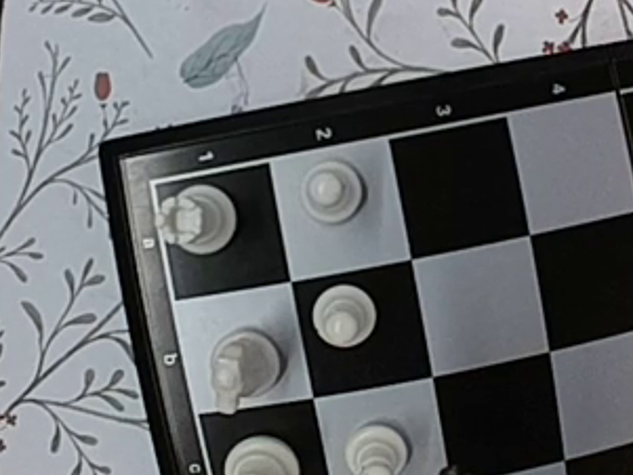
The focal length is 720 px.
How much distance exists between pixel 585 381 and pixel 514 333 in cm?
2.5

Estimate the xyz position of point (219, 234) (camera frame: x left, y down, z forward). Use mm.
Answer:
(24, -1, 181)

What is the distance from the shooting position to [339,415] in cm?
18.6

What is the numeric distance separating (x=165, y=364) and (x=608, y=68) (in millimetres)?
143

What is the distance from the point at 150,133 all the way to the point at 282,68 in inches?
1.67

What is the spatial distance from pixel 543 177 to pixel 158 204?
0.333ft

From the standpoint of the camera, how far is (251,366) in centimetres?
18.1

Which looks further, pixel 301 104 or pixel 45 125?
pixel 45 125

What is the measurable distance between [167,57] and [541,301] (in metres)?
0.126

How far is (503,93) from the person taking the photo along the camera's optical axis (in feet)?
0.592

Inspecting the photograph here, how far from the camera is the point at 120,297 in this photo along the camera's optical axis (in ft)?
0.679

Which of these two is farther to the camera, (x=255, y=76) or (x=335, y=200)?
(x=255, y=76)

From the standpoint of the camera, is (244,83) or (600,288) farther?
(244,83)

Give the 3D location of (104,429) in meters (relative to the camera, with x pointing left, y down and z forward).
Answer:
(0.064, 0.060, 0.209)

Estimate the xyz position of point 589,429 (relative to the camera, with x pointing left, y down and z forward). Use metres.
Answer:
(-0.073, 0.054, 0.181)

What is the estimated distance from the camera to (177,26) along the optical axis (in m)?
0.202

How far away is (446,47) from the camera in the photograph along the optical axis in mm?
197

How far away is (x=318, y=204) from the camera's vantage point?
0.180m

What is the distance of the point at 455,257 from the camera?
18.3 centimetres

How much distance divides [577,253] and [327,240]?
6.6cm

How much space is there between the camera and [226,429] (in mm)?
189
